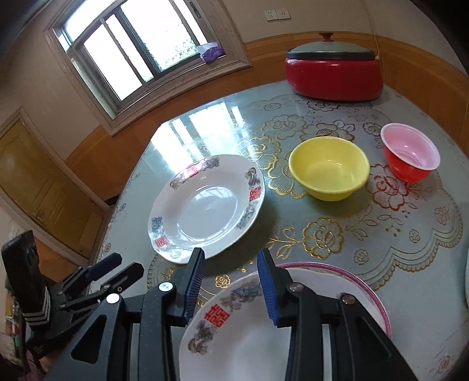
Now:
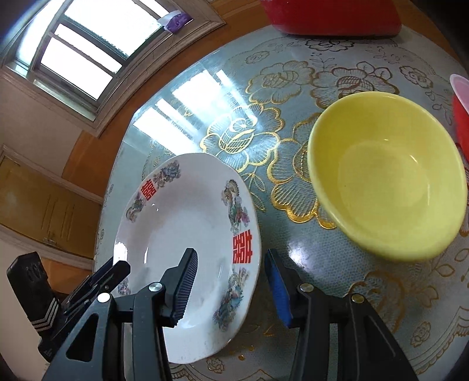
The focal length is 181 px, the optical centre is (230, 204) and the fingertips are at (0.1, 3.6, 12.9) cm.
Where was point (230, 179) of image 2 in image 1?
[252, 167]
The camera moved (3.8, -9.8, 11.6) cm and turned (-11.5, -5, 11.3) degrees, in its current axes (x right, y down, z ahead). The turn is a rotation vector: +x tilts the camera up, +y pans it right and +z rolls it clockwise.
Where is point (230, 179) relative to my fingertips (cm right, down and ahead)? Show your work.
Match in image 1: (252, 167)
Lens distortion: small
Corrected for the turn = (252, 167) rotated by (11.5, 5, -11.3) degrees = (258, 121)
Disparity in y = 121 - 179 = -58 px
Pixels from centre = 121 - 204 = -83 px
Depth = (focal length · move down - pixels from centre · move ahead) / disparity = (181 · (-9.8) - (-83) · 11.6) / (-58) = (-1773.8 - (-962.8)) / (-58) = -811 / (-58) = 14.0 cm
Right of the camera = (x - centre x) · depth / focal length = (230 - 230) · 14.0 / 181 = 0.0 cm
Down from the camera = (y - centre y) · depth / focal length = (179 - 204) · 14.0 / 181 = -1.9 cm
Offset = (right, down, depth) - fingertips = (0.0, -1.9, 14.0) - (0.1, 3.6, 12.9) = (-0.1, -5.5, 1.1) cm
Would closing now pinch that exact spot? no
